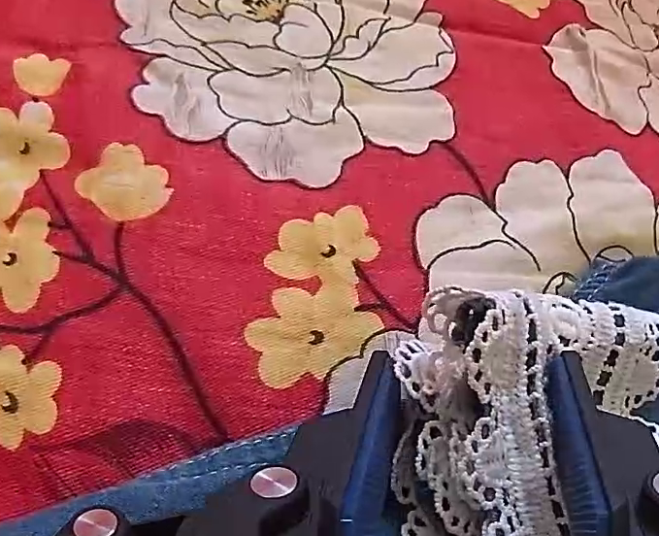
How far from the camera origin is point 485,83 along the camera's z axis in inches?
7.44

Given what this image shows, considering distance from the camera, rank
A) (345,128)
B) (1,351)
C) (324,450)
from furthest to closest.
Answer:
(345,128) > (1,351) > (324,450)

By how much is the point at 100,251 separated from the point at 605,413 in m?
0.109

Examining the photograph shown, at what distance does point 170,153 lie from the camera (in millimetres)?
145

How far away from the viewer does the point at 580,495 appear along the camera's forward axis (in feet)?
0.258

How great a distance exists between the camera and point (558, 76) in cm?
20.2

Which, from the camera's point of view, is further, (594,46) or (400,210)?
(594,46)

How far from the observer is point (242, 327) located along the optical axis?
5.15 inches

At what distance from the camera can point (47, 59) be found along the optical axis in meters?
0.144

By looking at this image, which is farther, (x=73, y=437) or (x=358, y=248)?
(x=358, y=248)

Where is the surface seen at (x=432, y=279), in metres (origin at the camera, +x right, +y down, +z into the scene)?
(0.026, 0.003, 0.151)

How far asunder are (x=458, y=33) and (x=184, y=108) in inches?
4.08

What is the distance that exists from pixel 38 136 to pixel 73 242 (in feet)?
0.102

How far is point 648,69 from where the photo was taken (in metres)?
0.227

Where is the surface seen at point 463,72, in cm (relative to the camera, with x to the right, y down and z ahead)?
(4.3, -6.5, 18.8)

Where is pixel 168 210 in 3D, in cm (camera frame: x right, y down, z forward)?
(-3.9, -1.3, 13.9)

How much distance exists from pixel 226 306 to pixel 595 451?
0.271 feet

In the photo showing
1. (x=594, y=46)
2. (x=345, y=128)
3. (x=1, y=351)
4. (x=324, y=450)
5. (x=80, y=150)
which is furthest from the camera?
(x=594, y=46)

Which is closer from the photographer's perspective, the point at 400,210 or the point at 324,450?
the point at 324,450

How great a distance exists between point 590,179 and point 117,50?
0.505 ft

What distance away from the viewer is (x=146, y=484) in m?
0.100

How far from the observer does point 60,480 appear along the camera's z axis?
0.107 m
